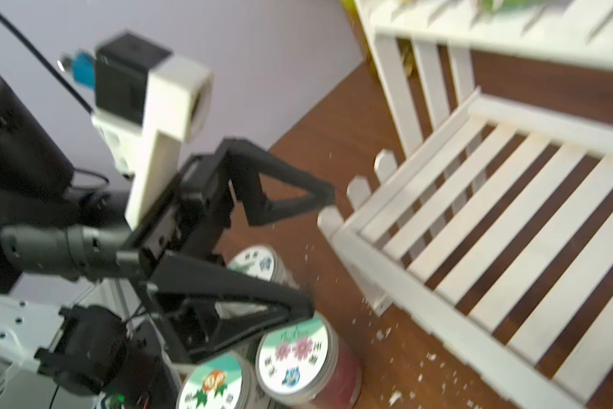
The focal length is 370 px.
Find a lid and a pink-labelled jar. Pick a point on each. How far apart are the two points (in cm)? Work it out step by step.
Lid: pixel (211, 393), depth ≈ 38.1 cm
Pink-labelled jar: pixel (310, 375), depth ≈ 34.1 cm
Difference in the image plane ≈ 11.0 cm
Depth difference = 38.1 - 34.1 = 4.0 cm
Total distance = √(difference in the image plane² + depth difference²) = √(11.0² + 4.0²) = 11.7 cm
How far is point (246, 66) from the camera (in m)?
0.735
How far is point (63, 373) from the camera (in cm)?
42.4
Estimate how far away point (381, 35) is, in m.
0.288
